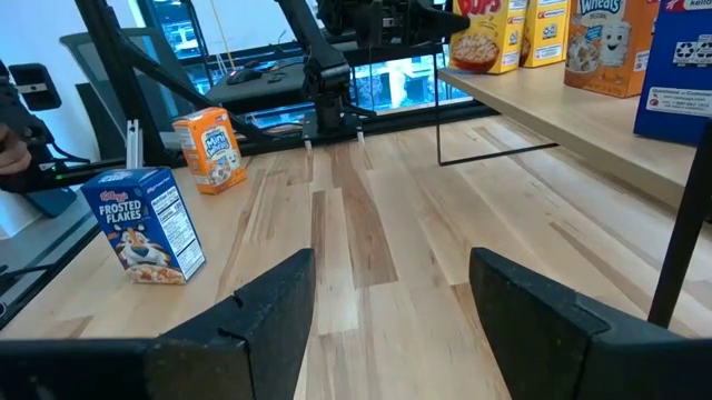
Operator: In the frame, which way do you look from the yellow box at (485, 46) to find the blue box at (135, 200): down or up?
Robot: down
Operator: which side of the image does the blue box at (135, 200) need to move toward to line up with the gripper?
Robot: right
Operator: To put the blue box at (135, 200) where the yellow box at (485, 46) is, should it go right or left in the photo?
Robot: right
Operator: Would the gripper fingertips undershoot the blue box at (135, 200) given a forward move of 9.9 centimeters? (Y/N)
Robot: Y
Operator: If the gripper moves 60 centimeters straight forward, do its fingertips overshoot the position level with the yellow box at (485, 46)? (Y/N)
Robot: Y
